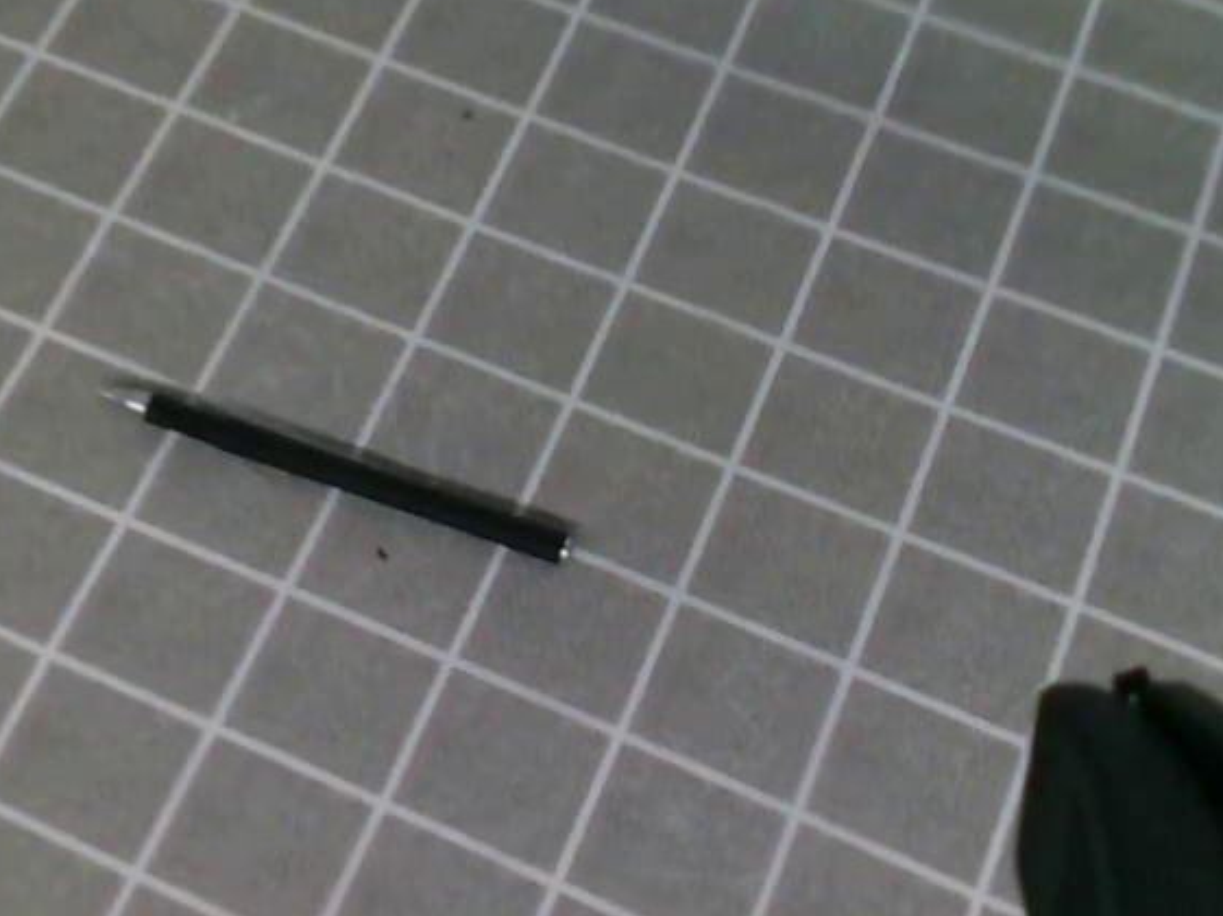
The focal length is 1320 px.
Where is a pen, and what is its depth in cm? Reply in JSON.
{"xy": [347, 469], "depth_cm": 36.4}
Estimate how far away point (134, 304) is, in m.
0.39
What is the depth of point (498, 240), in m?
0.41
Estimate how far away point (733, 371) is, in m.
0.39
